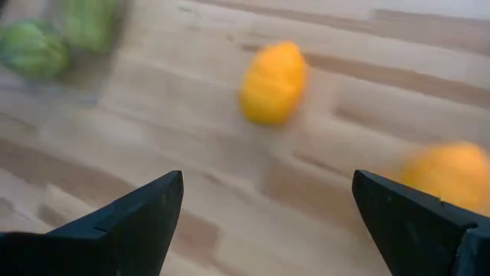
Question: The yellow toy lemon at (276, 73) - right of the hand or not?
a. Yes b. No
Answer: a.

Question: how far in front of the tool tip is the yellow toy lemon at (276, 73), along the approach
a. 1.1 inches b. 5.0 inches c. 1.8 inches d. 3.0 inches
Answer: b.

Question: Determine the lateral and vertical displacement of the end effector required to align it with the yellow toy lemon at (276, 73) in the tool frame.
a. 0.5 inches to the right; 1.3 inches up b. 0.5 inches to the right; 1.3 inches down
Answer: a.

